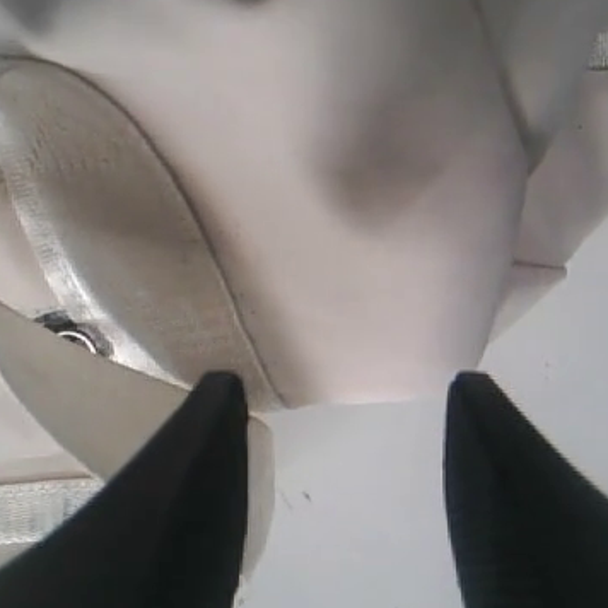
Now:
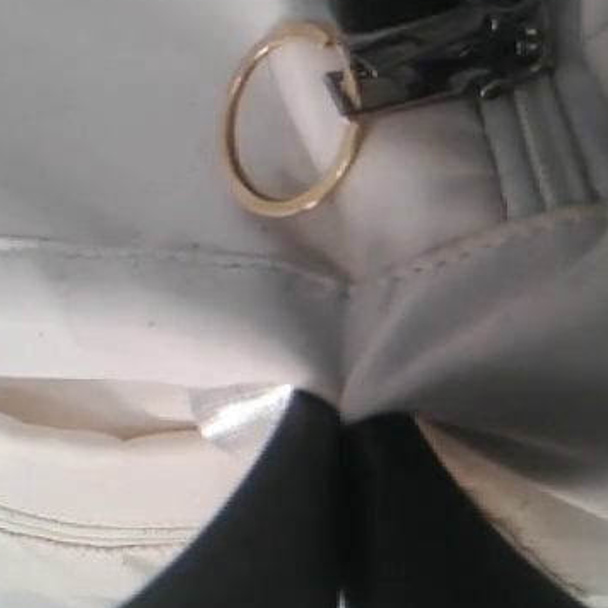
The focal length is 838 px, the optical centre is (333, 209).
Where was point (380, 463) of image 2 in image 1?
on the gripper
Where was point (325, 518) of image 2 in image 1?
on the gripper
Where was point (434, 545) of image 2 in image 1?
on the gripper
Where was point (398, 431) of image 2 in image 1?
on the gripper
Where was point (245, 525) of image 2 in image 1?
on the gripper
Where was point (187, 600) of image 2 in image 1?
on the gripper
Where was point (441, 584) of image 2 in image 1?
on the gripper
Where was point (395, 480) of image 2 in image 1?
on the gripper
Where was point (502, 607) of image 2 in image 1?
on the gripper
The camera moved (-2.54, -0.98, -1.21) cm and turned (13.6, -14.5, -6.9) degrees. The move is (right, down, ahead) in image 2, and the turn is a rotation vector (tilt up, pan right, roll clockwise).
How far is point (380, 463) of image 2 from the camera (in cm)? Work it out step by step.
In image 1: it moves with the camera, so can't triangulate
Estimated depth ≈ 9.0 cm
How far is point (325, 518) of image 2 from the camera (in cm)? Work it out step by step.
In image 1: it moves with the camera, so can't triangulate
Estimated depth ≈ 8.4 cm
